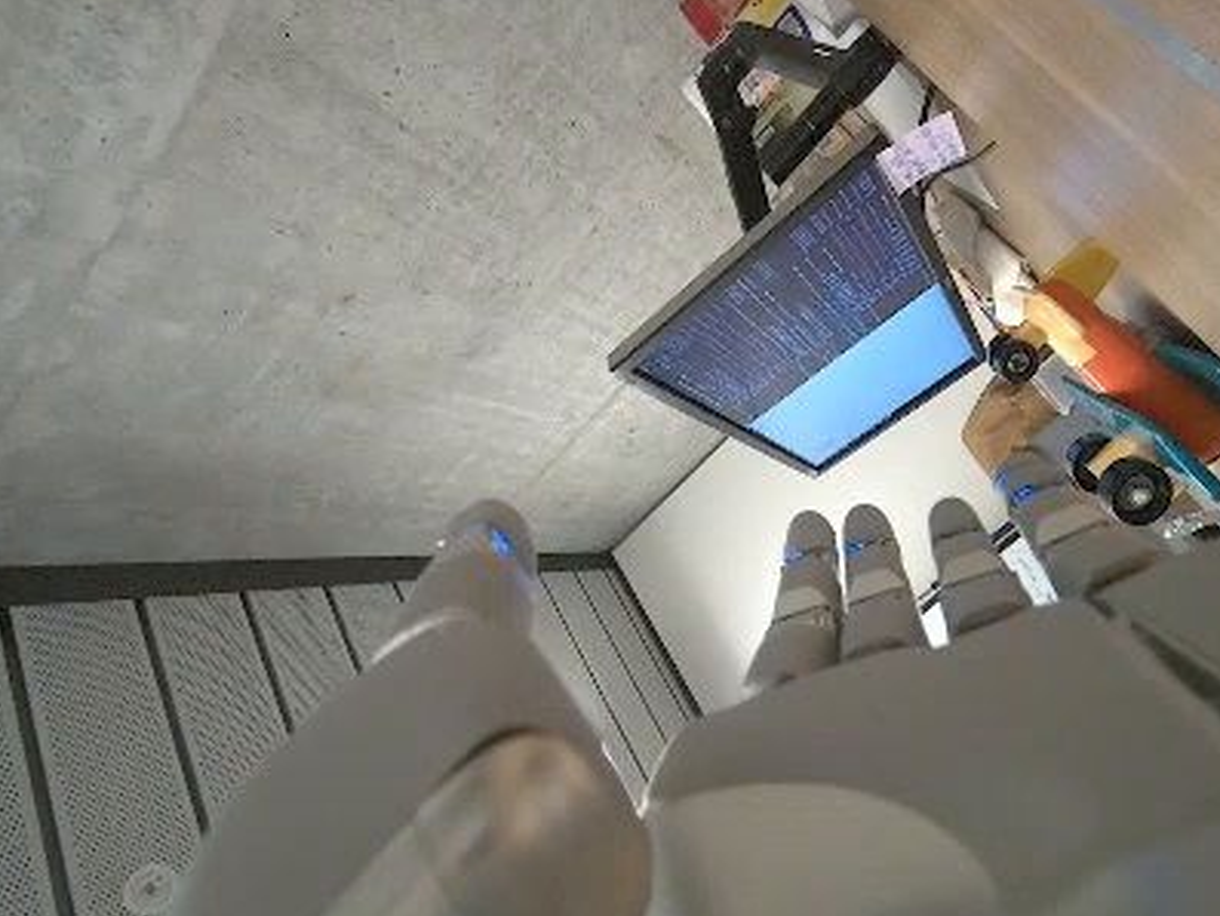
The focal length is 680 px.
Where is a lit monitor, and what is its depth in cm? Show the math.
Pixel: (828, 308)
Opposite edges: (689, 410), (933, 244)
Size in the image = √((933 - 689)² + (410 - 244)²) = 295 px
Actual size ≈ 35.8 cm
Distance from the camera = focal length × actual size / size in the image = 680 × 35.8 / 295 = 82.5 cm
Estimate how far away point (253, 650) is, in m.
1.467
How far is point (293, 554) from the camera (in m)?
1.671
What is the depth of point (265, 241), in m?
1.076
